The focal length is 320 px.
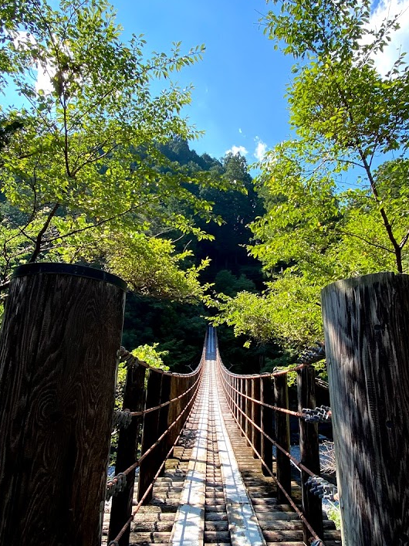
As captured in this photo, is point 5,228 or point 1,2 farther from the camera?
point 5,228

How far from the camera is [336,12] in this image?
3.27 meters

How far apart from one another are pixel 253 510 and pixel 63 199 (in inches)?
133

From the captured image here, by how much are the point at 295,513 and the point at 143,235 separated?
390cm

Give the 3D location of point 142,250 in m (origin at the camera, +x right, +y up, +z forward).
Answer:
(-0.88, 0.31, 4.89)

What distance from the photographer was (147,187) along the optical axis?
4217 millimetres

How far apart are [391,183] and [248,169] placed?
1.55m

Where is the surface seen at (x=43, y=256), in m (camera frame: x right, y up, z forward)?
(-2.24, 0.22, 4.86)

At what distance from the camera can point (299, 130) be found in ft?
12.1

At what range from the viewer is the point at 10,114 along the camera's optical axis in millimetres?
3664

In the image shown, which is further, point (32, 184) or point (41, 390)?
point (32, 184)

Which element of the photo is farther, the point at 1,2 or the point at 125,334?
the point at 125,334

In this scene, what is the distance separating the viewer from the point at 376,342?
0.71 metres

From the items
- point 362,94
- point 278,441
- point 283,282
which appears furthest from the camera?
point 283,282

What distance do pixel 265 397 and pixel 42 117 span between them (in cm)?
368

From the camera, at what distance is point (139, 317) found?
21.4 metres

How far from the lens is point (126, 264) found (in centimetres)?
725

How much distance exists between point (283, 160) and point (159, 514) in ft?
11.5

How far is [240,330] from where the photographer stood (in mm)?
8027

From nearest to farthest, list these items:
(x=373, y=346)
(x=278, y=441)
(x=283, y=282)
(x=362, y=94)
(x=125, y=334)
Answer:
(x=373, y=346), (x=278, y=441), (x=362, y=94), (x=283, y=282), (x=125, y=334)

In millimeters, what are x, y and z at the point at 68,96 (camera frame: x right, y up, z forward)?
(-1441, 1885, 3784)

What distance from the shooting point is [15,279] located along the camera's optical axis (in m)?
0.84

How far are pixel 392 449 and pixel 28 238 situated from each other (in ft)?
14.1
